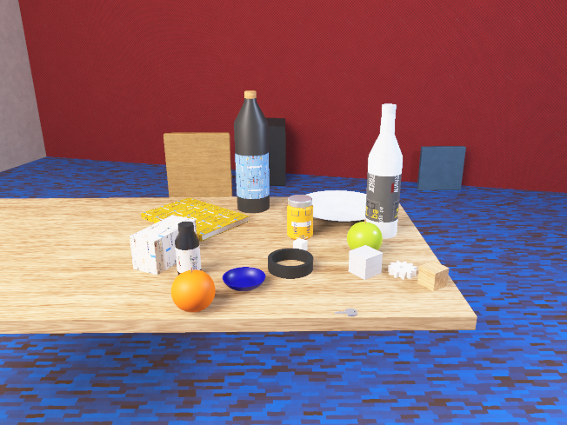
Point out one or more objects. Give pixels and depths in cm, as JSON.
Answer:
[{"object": "bottle", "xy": [251, 156], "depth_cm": 123.9}, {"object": "gear", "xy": [402, 269], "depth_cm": 95.5}]

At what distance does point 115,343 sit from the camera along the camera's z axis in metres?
1.835

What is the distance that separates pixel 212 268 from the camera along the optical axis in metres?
0.995

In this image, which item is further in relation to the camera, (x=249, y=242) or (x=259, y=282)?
(x=249, y=242)

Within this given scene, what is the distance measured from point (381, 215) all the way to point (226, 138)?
6.461ft

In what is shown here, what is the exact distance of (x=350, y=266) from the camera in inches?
38.09

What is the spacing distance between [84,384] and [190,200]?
0.779m

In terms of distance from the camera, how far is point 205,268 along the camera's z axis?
0.995 metres

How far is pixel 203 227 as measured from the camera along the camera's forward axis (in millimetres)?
1162

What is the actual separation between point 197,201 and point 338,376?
0.788 meters

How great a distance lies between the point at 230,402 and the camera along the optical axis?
1539 millimetres

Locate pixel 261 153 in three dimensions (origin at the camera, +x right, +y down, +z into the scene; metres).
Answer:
(-0.057, -0.151, 1.244)

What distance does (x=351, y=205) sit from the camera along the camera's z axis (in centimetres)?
133.3

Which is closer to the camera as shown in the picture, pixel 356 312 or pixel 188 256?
pixel 356 312

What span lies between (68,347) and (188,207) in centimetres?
91.6

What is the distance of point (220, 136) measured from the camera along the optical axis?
9.629 feet

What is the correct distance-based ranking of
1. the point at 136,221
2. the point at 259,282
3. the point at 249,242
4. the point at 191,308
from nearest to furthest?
the point at 191,308
the point at 259,282
the point at 249,242
the point at 136,221

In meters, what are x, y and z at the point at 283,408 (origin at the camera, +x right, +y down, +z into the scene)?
(0.001, 0.609, 1.516)
